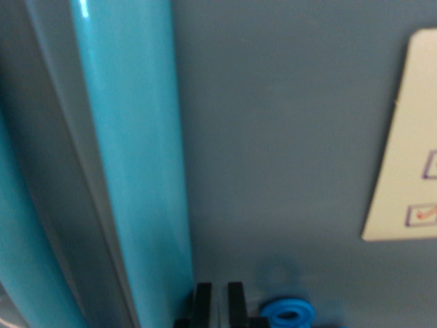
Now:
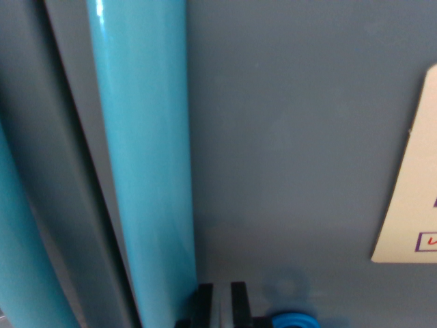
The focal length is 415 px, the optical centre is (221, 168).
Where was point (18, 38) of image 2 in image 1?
out of view
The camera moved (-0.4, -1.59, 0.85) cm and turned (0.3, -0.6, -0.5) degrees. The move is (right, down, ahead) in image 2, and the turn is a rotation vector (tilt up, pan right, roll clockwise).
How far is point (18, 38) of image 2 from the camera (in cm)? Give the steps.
Match in image 1: out of view, so can't triangulate
Depth ≈ 11.8 cm
